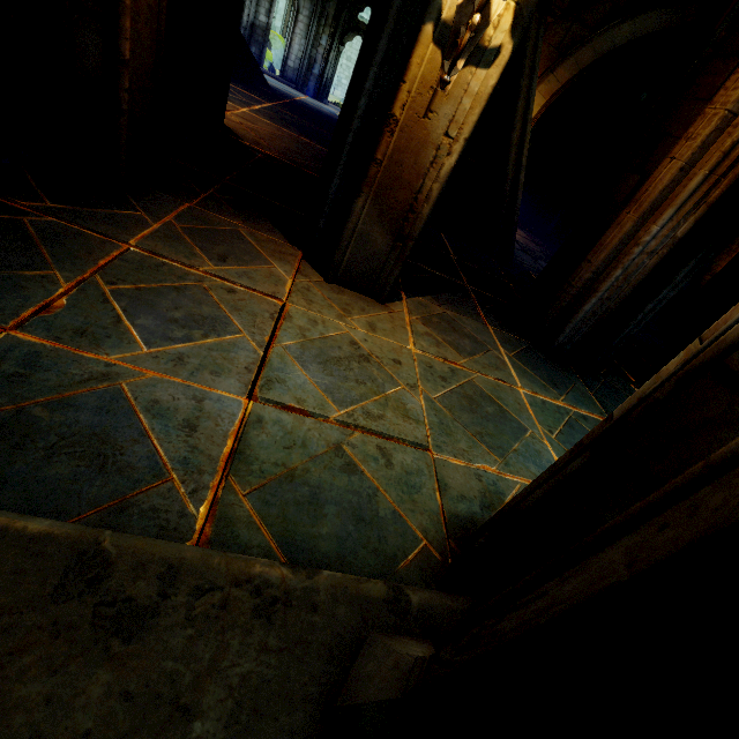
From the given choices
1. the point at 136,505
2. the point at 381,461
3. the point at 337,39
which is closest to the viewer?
the point at 136,505

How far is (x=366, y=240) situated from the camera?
10.4 ft

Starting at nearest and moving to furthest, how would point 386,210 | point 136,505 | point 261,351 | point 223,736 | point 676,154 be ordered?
1. point 223,736
2. point 136,505
3. point 261,351
4. point 386,210
5. point 676,154

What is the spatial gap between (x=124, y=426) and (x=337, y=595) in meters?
1.13

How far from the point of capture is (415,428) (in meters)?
2.31

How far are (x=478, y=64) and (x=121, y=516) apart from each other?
324cm

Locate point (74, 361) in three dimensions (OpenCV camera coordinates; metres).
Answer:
(-1.35, -0.03, 1.70)

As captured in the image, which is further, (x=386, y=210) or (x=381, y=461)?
(x=386, y=210)

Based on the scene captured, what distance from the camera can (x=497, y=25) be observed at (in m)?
2.36

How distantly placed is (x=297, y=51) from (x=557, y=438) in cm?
1932

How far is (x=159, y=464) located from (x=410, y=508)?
45.2 inches

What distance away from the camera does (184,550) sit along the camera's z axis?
1.04 m

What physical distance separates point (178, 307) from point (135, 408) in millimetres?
864

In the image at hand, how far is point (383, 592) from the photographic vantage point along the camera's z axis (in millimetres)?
1182

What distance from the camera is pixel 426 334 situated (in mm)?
3391

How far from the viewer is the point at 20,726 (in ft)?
2.32

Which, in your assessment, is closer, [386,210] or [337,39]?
[386,210]

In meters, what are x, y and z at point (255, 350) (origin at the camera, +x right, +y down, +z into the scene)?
(-0.70, -0.12, 2.29)

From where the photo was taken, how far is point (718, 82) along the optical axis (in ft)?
11.5

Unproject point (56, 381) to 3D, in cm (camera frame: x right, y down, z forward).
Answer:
(-135, 5, 159)

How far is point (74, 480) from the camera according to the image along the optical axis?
133 centimetres

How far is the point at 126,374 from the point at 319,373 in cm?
102

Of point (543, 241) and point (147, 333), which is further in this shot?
point (543, 241)
